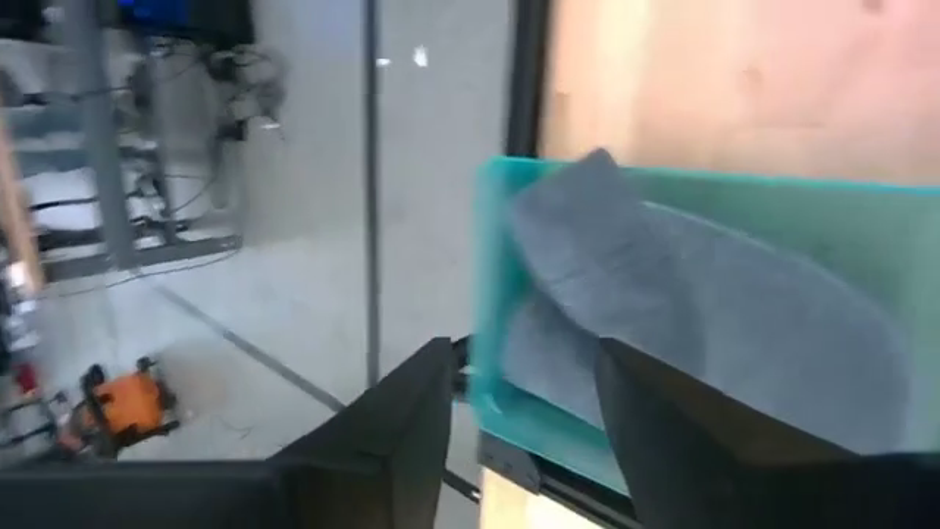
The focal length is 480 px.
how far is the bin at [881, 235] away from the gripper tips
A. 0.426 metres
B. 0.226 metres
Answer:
B
